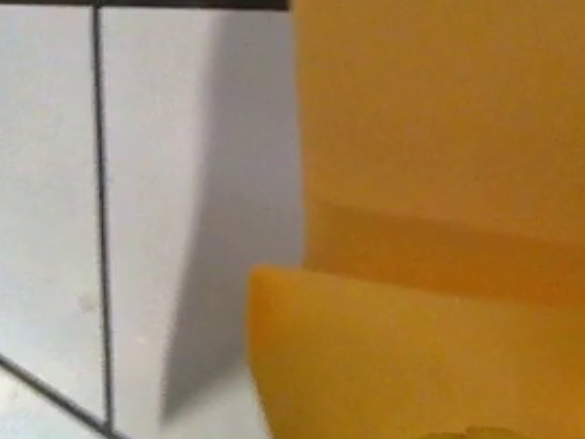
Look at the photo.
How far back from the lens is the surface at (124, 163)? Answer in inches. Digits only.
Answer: 7.5
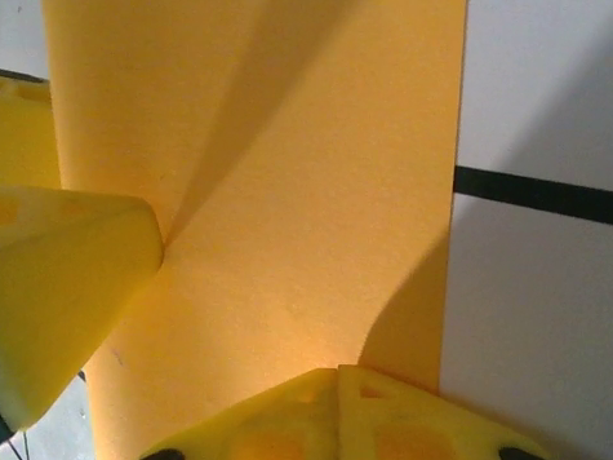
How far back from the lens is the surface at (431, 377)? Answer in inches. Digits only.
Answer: 3.2
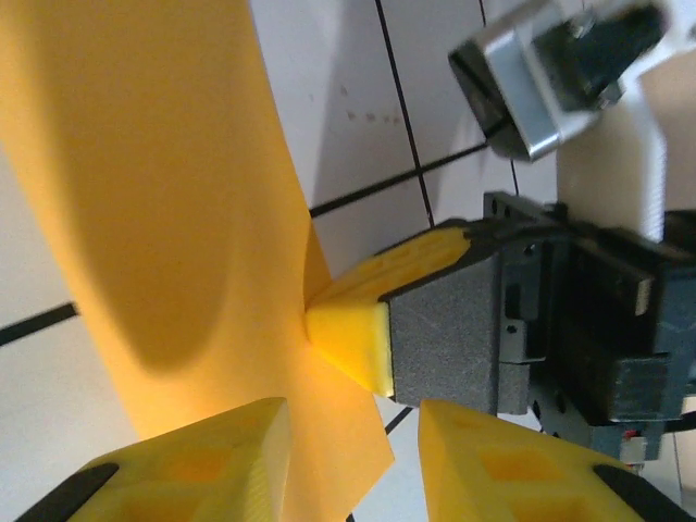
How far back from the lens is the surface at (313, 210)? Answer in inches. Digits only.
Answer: 6.4
